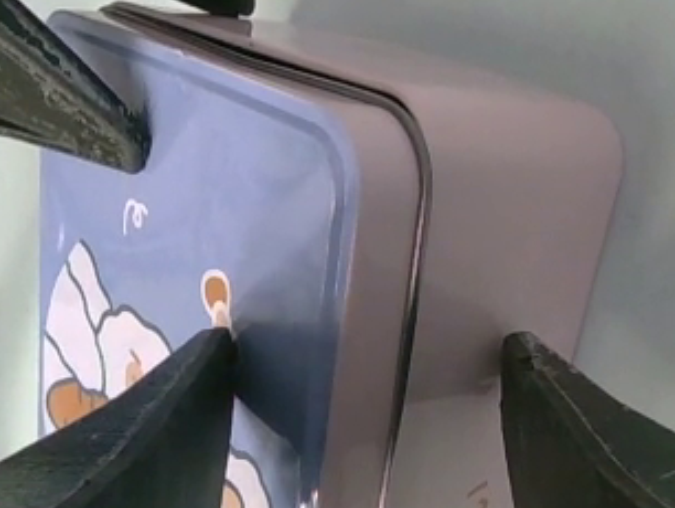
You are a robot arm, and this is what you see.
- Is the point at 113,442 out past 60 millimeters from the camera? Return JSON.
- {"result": true}
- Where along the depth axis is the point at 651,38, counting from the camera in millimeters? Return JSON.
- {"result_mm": 151}
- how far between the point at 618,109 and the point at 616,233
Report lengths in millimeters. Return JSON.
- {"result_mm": 23}
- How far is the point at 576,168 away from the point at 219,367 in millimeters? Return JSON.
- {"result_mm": 67}
